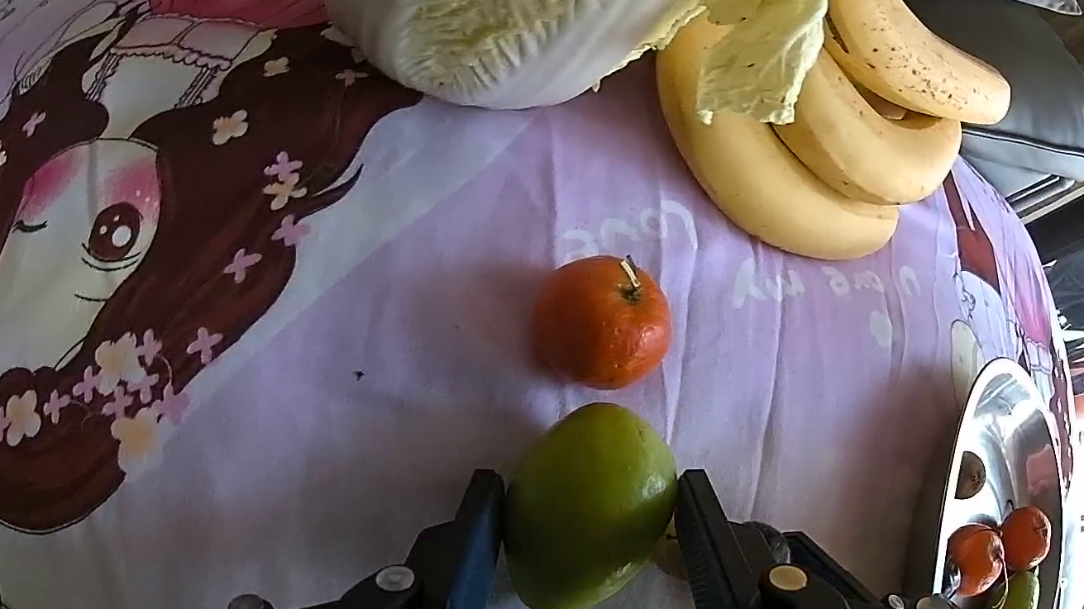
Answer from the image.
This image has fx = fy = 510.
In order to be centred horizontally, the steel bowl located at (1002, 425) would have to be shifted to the left.
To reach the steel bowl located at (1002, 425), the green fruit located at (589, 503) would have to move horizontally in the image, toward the right.
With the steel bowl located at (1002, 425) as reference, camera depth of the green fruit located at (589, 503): closer.
